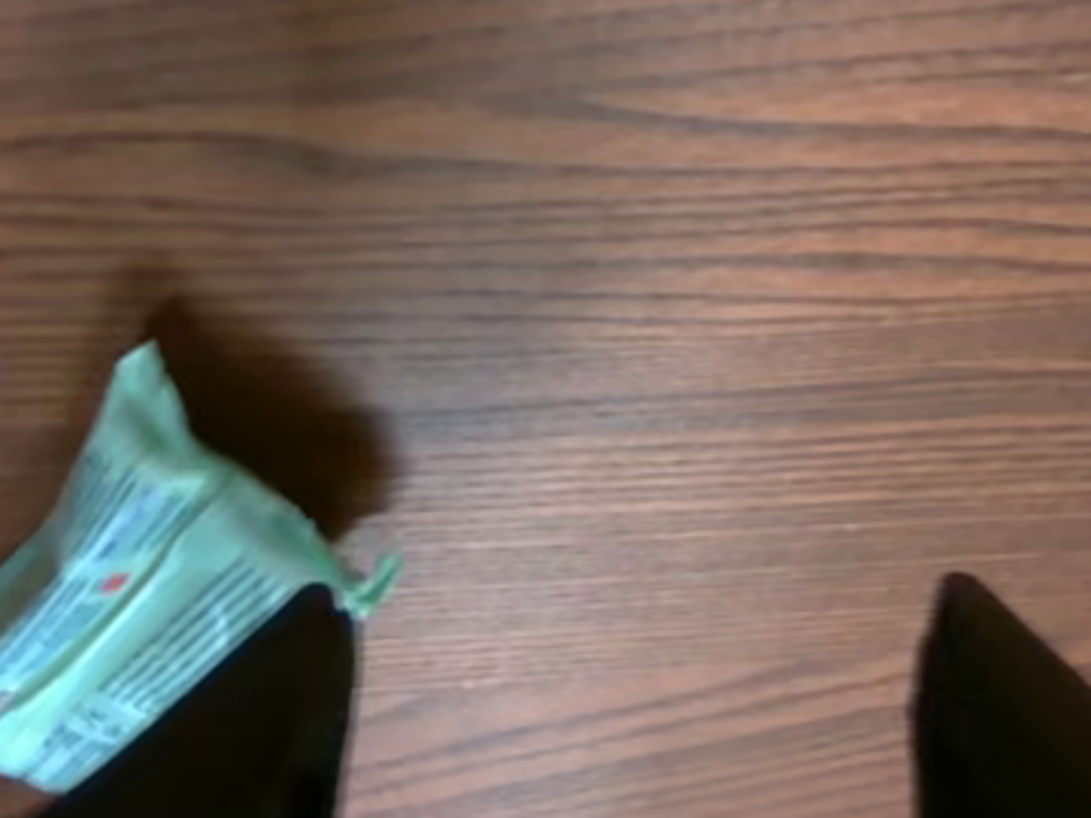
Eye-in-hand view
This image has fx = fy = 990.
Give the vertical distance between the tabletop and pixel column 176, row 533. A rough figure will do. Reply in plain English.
It's 3 centimeters up.

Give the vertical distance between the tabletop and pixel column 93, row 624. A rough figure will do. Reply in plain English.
Its height is 4 centimeters.

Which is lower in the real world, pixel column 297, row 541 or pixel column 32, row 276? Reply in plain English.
It's pixel column 32, row 276.

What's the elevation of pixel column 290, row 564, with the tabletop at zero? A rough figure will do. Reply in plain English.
Its height is 4 centimeters.

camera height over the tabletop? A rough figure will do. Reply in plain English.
The camera is at 20 centimeters.

